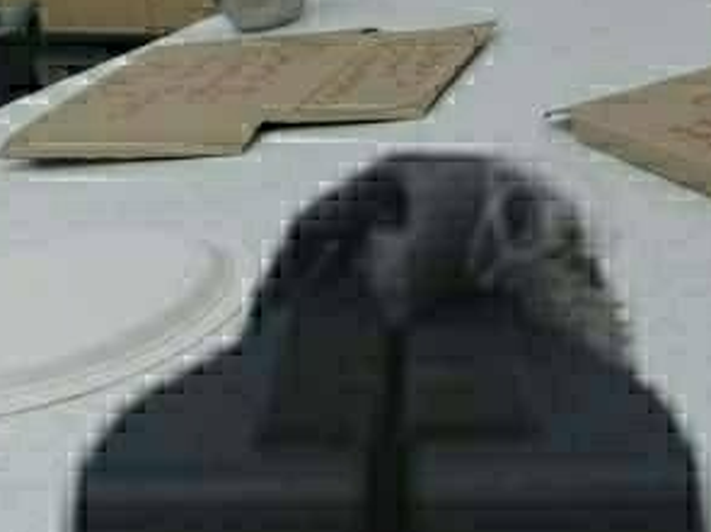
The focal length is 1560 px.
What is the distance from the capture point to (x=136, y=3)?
14.039 ft

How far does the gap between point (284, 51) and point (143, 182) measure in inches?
9.25

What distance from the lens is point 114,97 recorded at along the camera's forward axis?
3.708 feet

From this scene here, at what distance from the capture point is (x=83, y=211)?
940 mm

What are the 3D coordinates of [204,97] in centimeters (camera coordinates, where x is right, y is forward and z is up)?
(-10.4, 108.9, 11.7)

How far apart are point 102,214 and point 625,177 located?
31.2 cm

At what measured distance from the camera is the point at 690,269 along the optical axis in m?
0.687

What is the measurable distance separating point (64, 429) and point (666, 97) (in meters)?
0.395

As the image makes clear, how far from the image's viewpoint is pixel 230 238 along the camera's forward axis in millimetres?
845

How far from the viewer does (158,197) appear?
0.937 m

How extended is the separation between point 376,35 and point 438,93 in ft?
0.531

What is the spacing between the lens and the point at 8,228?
944 millimetres

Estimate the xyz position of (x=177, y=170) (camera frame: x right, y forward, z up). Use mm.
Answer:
(-110, 980, 60)

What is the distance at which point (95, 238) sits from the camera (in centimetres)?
87.7

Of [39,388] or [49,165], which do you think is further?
[49,165]

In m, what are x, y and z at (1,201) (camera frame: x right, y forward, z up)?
(-0.221, 0.996, 0.041)

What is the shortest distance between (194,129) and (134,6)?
11.021 ft

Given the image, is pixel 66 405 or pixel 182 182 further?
pixel 182 182

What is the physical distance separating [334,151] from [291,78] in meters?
0.162

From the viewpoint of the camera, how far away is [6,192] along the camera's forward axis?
1.012m

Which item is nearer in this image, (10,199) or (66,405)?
(66,405)
